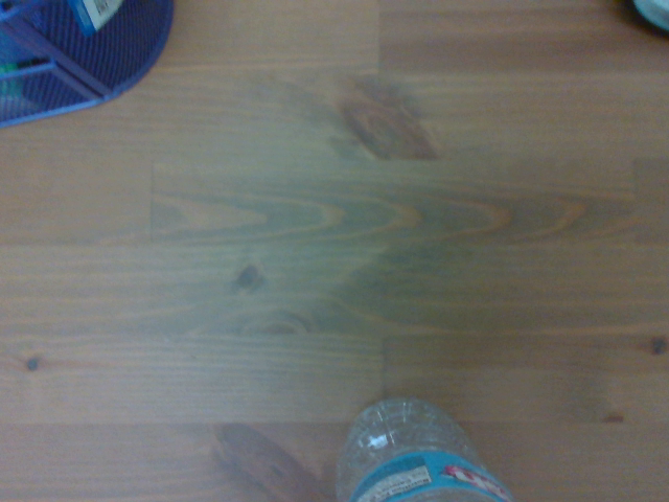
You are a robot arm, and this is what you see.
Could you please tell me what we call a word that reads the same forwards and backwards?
A word that reads the same forwards and backwards is called a palindrome.
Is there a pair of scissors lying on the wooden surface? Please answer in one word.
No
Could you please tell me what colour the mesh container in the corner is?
The mesh container is dark blue.
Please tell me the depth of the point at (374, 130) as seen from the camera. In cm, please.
Roughly 32.2 cm from the viewpoint.
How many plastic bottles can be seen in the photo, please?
Just one.
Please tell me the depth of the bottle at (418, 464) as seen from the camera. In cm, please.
I'd say 22.0 cm.
